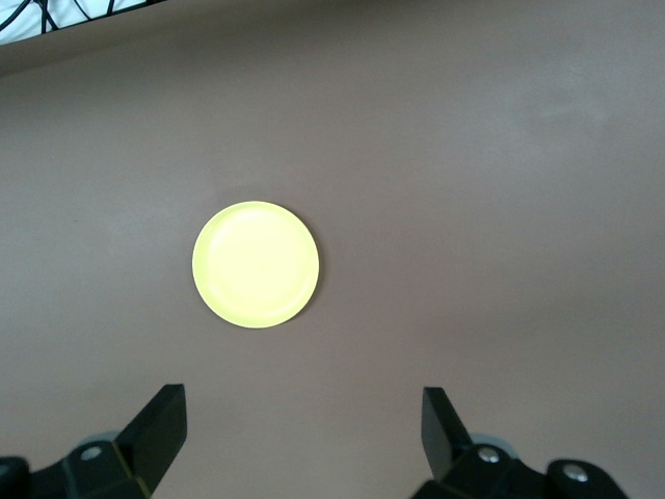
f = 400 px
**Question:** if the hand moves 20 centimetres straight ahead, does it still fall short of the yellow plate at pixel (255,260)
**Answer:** Yes.

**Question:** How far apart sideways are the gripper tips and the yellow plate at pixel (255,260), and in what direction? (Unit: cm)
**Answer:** 10 centimetres to the left.

